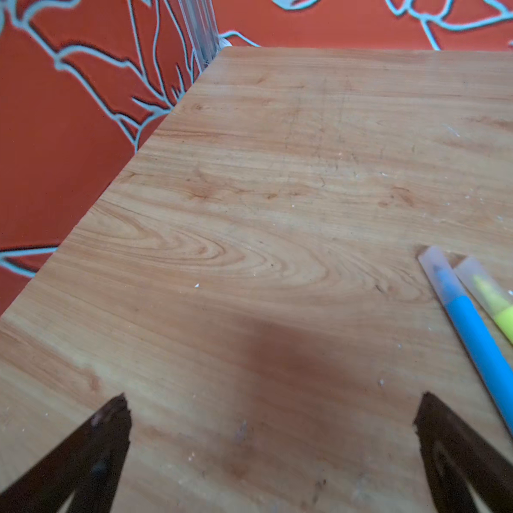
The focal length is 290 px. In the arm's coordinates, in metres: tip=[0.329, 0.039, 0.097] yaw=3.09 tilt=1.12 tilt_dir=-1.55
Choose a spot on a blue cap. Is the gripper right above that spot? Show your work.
Blue cap: pixel (436, 271)
Where the gripper would land: (287, 440)
Offset right in the image ≈ 0.106 m
Offset up in the image ≈ 0.087 m
Image right, in the arm's axes = (cos(yaw), sin(yaw)) = (cos(3.09), sin(3.09)) = (-0.999, 0.052)
Image up, in the arm's axes = (-sin(yaw), cos(yaw)) = (-0.052, -0.999)
Move = offset right × image right + offset up × image up = 0.106 × (-0.999, 0.052) + 0.087 × (-0.052, -0.999) = (-0.110, -0.081) m
New position = tip + move = (0.329, 0.039) + (-0.110, -0.081) = (0.219, -0.042) m
Length of the move = √((-0.110)² + (-0.081)²) = 0.137 m
Lined up (within 0.02 m)? 0.137 ≥ 0.02, so no
